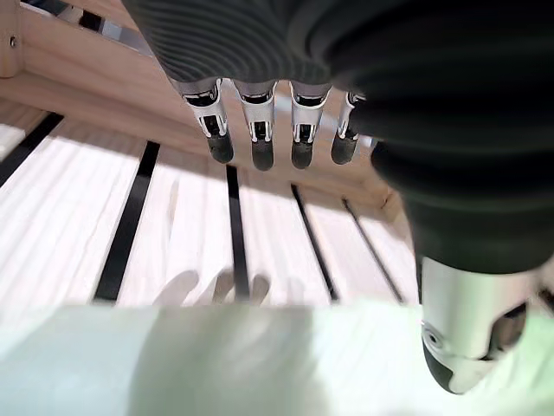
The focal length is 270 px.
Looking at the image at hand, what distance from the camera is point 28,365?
115mm

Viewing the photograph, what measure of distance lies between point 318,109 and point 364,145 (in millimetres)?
227

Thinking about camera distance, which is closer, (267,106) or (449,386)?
(449,386)

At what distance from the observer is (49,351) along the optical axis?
0.397ft

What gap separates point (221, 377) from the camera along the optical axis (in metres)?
0.15

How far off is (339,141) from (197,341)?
139 millimetres

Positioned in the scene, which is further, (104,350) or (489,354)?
(104,350)

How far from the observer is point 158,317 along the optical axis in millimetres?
153

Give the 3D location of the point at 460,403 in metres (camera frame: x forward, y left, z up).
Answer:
(0.199, -0.131, -0.132)

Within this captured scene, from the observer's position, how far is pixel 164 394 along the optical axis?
0.13 metres

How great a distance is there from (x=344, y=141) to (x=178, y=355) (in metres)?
0.15

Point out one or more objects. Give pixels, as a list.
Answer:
- cabbage (216, 360)

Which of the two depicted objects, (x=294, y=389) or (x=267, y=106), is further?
(x=294, y=389)

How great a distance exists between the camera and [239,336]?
6.55 inches

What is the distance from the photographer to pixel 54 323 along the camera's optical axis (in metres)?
0.13

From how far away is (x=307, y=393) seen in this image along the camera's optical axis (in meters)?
0.16

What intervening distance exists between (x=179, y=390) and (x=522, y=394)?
240 millimetres

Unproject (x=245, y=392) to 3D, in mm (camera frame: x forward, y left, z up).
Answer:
(147, 20, -90)
